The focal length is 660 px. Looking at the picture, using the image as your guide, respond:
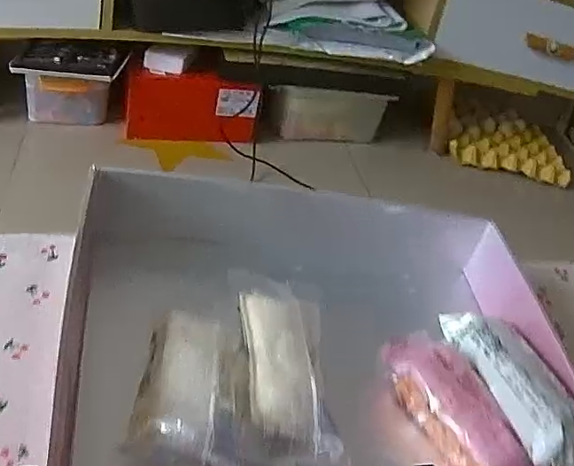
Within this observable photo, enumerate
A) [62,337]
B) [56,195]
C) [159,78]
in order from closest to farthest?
[62,337] → [56,195] → [159,78]

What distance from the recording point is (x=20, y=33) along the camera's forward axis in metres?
0.955

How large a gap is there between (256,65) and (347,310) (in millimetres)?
777

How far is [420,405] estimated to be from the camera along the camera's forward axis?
1.024 ft

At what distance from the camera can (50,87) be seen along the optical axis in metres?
1.052

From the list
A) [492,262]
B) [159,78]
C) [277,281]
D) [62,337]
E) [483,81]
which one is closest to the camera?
[62,337]

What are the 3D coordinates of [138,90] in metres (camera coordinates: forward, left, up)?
(1.057, 0.240, 0.239)

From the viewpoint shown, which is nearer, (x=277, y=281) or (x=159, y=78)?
(x=277, y=281)

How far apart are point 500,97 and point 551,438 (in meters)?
1.353

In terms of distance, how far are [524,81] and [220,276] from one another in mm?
994

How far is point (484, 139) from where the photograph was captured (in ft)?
4.331

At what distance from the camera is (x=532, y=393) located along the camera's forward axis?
29.2cm

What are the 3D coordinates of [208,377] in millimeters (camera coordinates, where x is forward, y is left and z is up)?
(277, 33, -62)

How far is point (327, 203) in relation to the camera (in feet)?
1.271

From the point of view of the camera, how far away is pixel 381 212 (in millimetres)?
397

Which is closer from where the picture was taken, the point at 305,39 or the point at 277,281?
the point at 277,281

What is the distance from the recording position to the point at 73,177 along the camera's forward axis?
1.003m

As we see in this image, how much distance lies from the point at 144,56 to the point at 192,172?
0.221 meters

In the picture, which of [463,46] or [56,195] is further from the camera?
[463,46]

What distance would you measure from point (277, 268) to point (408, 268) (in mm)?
88

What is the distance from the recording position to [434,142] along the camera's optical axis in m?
1.273

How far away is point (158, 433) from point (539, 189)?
121.0cm

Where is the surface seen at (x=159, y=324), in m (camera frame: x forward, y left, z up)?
(0.332, 0.066, -0.047)
